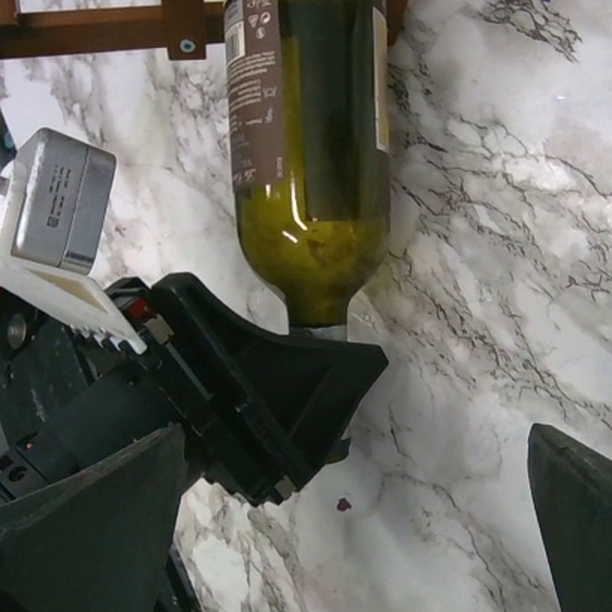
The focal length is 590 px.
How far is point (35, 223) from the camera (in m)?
0.178
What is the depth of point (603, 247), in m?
0.264
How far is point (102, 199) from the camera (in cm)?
19.1
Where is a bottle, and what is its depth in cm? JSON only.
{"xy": [304, 59], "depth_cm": 24.1}
